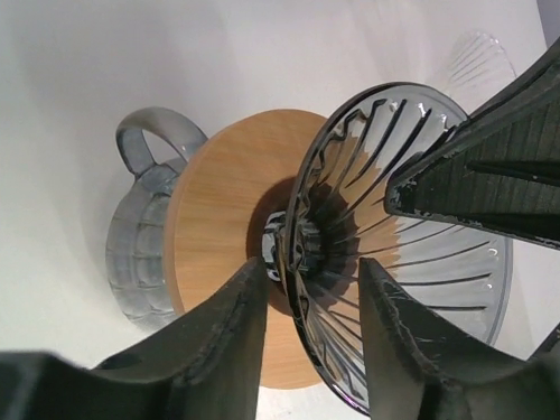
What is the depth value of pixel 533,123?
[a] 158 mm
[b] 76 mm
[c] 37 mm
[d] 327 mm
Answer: a
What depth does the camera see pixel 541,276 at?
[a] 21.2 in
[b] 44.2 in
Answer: a
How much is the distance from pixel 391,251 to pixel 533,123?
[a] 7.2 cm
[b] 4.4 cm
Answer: a
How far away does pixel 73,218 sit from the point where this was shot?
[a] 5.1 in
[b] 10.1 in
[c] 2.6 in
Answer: b
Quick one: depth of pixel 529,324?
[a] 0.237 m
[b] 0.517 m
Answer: b
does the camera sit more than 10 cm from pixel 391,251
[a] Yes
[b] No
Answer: a
